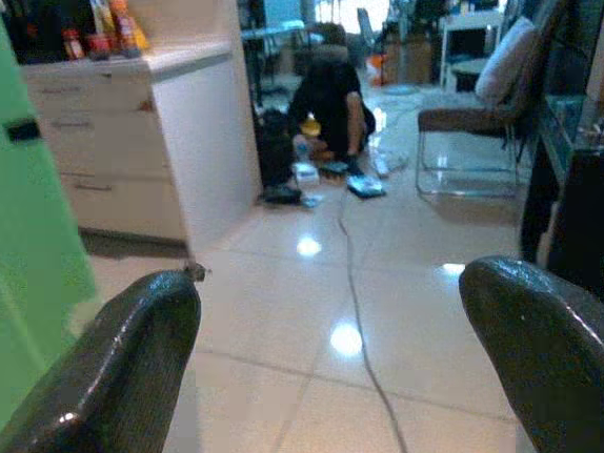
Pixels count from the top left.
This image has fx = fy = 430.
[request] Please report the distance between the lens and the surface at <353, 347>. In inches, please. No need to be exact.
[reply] Roughly 43 in.
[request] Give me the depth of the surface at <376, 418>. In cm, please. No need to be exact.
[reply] 91 cm from the camera.
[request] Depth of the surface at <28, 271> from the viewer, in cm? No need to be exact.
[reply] Somewhere near 34 cm.
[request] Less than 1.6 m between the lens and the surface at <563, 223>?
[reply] Yes.
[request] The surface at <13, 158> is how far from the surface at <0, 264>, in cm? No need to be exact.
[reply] Best guess: 8 cm.
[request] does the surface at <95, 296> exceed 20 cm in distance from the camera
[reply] Yes.
